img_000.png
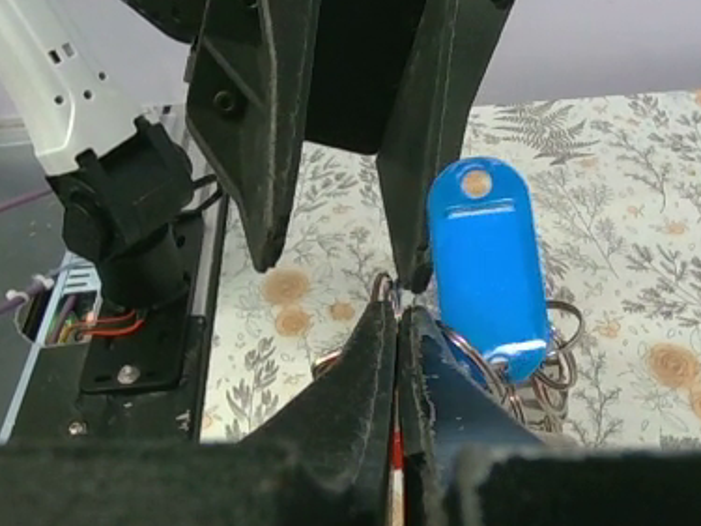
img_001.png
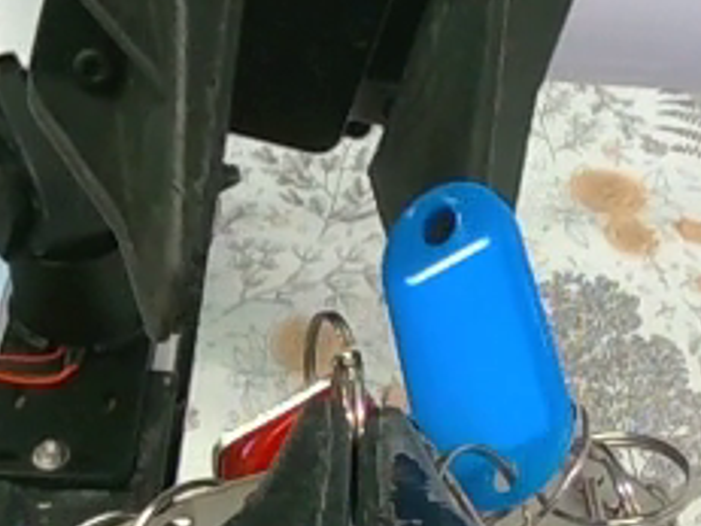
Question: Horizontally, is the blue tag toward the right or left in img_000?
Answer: right

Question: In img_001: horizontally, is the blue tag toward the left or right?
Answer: right

